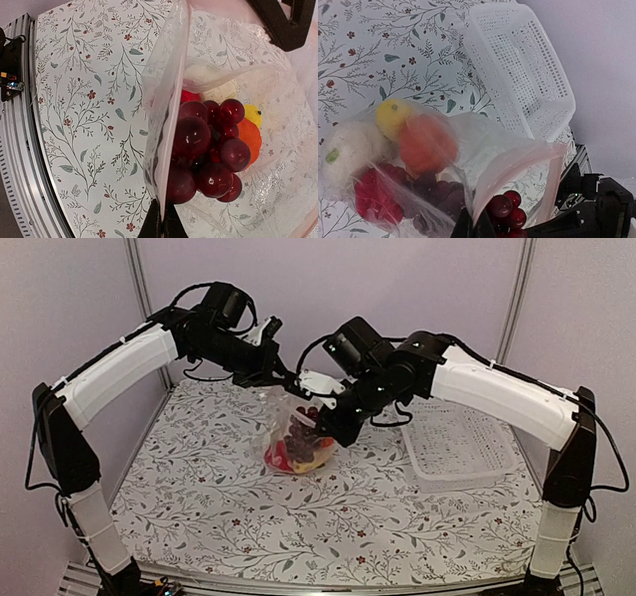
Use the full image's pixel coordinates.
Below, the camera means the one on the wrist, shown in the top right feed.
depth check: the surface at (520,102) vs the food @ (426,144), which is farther surface at (520,102)
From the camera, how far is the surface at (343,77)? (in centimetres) 28.7
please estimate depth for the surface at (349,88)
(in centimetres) 29.2
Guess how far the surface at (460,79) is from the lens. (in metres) 0.436
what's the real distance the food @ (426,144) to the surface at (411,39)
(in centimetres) 26.7
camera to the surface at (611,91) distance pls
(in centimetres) 58.0
